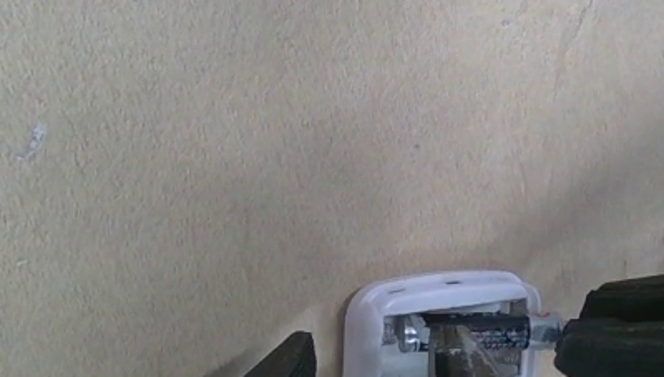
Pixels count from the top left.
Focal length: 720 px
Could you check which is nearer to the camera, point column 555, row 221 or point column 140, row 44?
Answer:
Point column 140, row 44
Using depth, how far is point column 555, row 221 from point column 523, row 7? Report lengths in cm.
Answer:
6.2 centimetres
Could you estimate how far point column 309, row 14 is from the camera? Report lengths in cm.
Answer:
16.3 centimetres
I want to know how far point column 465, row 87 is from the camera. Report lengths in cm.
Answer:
18.4 centimetres
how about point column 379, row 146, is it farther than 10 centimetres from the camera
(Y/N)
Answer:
Y
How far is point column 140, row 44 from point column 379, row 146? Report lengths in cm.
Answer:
5.9 centimetres
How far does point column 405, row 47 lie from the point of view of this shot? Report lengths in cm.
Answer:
17.5 centimetres
